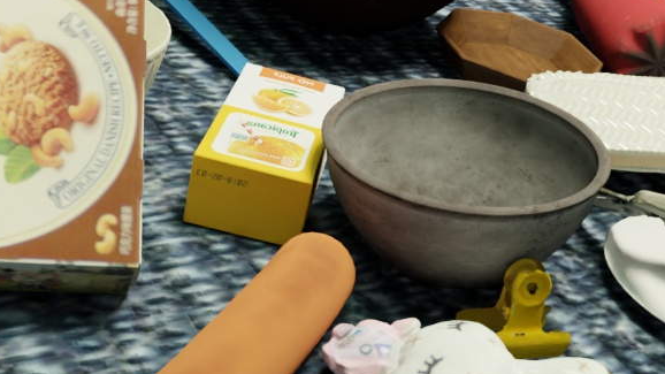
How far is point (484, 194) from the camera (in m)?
0.51
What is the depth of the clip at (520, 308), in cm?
50.3
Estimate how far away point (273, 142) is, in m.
0.55
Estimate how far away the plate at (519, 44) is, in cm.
79.6
